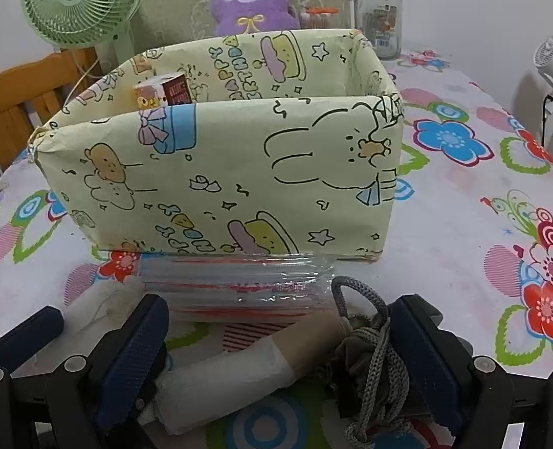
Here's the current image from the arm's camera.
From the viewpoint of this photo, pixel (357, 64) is 17.6 cm away.
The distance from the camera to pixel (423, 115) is 29.4 cm.
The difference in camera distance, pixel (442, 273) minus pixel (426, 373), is 8.4 cm.
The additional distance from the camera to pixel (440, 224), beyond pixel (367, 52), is 2.8 cm.
